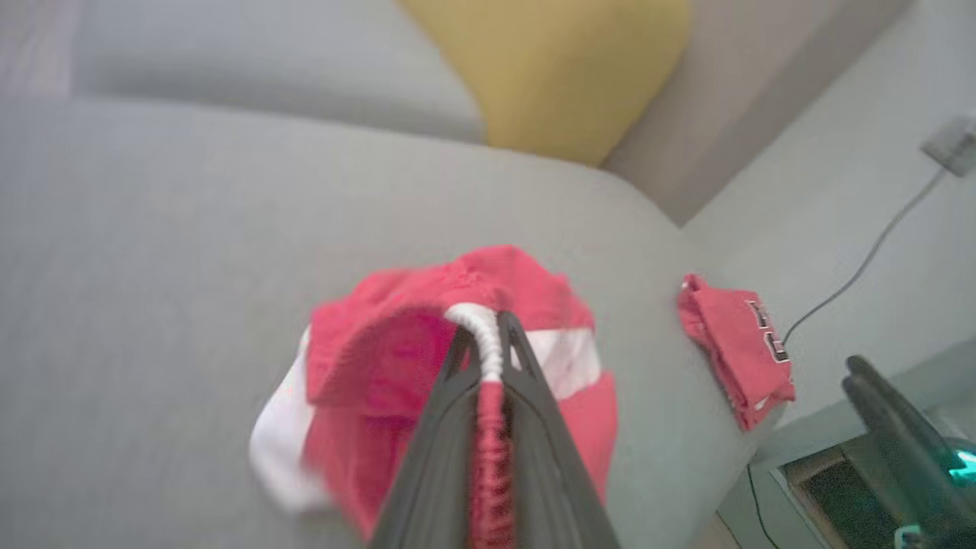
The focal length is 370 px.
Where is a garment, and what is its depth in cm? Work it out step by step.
Position in the image: (727, 322)
Opposite edges: (700, 276), (775, 406)
Apparent size = √((775 - 700)² + (406 - 276)²) = 150 px
Real size ≈ 17.4 cm
Depth = focal length · real size / apparent size = 370 · 17.4 / 150 = 42.9 cm
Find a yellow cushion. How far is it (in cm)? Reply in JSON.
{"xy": [564, 63], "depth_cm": 64.0}
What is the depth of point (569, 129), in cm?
74.7
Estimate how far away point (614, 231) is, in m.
0.522
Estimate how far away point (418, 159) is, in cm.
39.7
